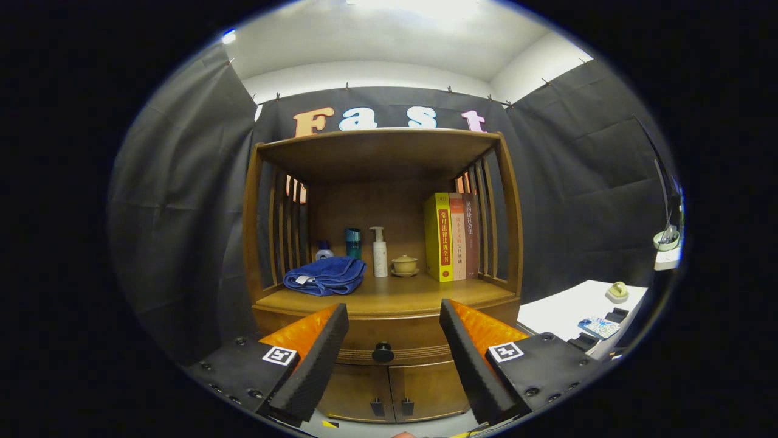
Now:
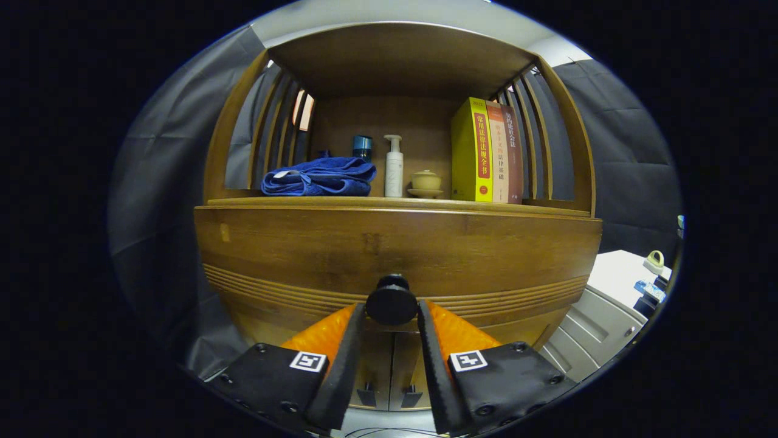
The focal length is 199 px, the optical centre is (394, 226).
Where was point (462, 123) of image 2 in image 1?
[431, 213]
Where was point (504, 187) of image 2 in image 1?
[462, 268]
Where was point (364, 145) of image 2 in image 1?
[355, 237]
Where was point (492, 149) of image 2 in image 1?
[452, 241]
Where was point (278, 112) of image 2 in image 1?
[282, 212]
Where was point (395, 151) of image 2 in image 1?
[379, 240]
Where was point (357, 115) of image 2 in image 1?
[345, 202]
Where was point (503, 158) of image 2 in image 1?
[461, 246]
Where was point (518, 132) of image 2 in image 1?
[475, 215]
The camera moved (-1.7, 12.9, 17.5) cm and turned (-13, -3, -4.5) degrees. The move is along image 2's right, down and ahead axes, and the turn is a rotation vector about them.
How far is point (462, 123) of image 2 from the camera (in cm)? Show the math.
Match in image 1: (431, 213)
Lens distortion: too large to triangulate
Depth by eye: about 42.9 cm
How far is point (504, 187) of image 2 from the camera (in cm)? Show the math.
Match in image 1: (462, 268)
Lens distortion: too large to triangulate
Depth by eye: about 37.5 cm
